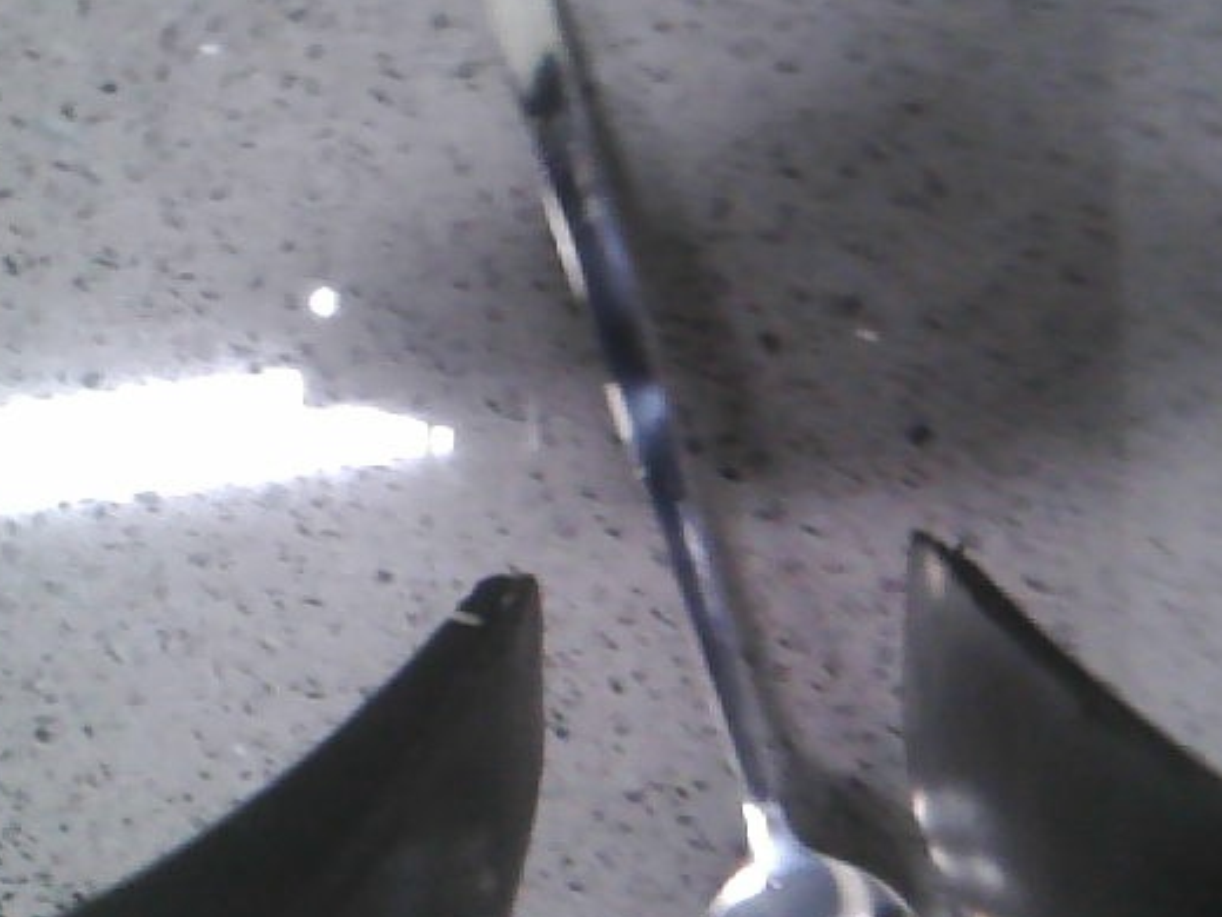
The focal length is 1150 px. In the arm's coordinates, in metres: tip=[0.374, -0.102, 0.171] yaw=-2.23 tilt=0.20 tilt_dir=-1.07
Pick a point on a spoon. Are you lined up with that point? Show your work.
Spoon: pixel (788, 889)
Spot straight below the gripper: (703, 484)
Error right in the picture ≈ 0.013 m
Error up in the picture ≈ -0.070 m
Picture right, in the arm's axes = (cos(yaw), sin(yaw)) = (cos(-2.23), sin(-2.23)) = (-0.612, -0.790)
Picture up, in the arm's axes = (-sin(yaw), cos(yaw)) = (0.790, -0.612)
Move = error right × picture right + error up × picture up = 0.013 × (-0.612, -0.790) + (-0.070) × (0.790, -0.612) = (-0.063, 0.033) m
New position = tip + move = (0.374, -0.102) + (-0.063, 0.033) = (0.311, -0.069) m
Length of the move = √((-0.063)² + 0.033²) = 0.071 m
Lined up (within 0.02 m)? 0.071 ≥ 0.02, so no
